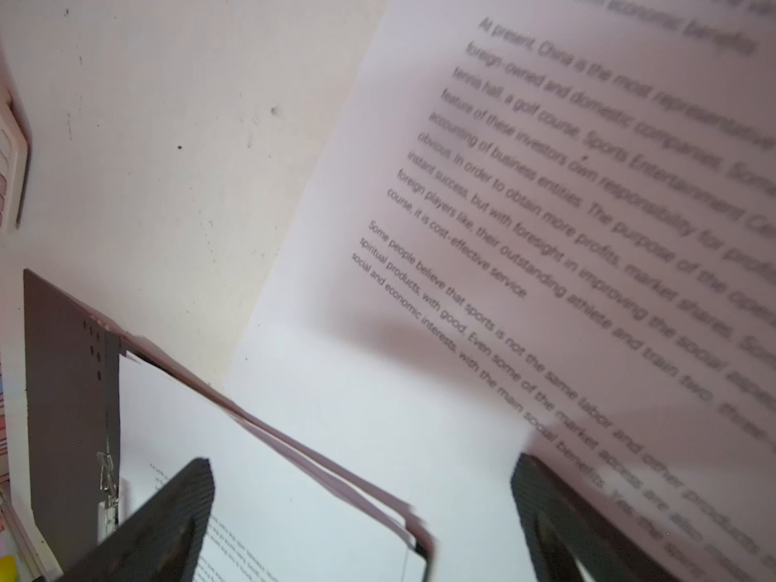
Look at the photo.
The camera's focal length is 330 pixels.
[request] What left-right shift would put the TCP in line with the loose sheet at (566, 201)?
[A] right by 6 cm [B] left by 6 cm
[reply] A
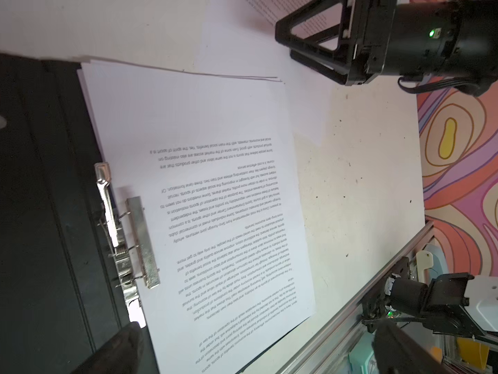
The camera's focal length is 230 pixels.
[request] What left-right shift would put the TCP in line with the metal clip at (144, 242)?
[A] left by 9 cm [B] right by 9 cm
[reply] A
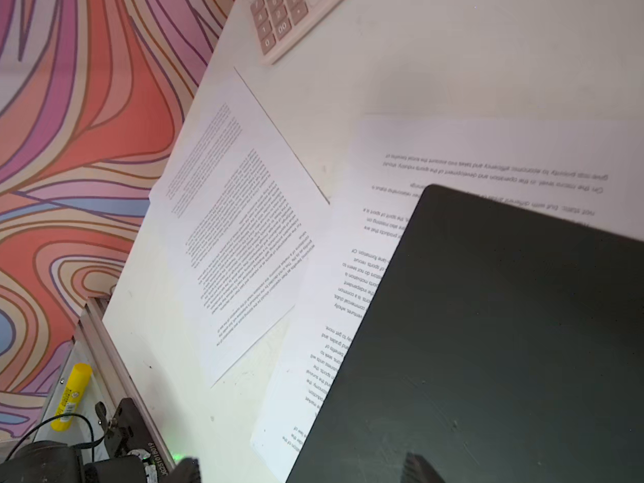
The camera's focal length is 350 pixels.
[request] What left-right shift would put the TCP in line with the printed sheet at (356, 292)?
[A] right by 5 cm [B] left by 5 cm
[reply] A
